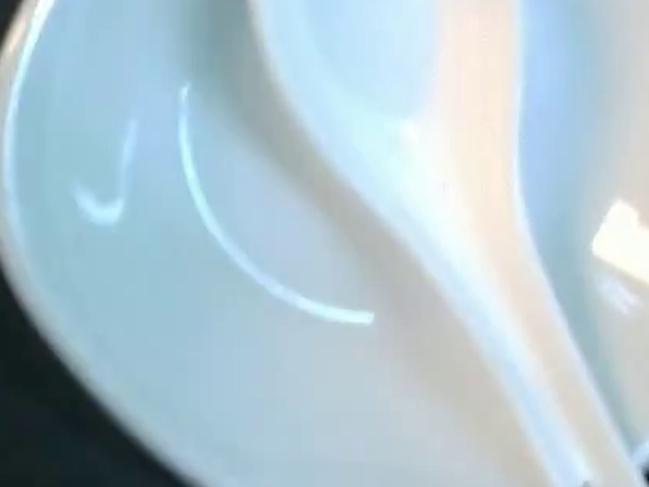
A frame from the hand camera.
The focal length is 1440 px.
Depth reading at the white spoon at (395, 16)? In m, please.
0.237 metres

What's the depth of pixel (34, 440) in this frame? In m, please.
0.245 metres

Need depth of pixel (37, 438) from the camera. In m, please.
0.245 metres

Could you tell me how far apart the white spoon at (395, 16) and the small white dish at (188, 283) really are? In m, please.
0.055 metres

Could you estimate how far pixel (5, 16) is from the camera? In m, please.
0.229 metres

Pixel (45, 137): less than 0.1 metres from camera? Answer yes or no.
No

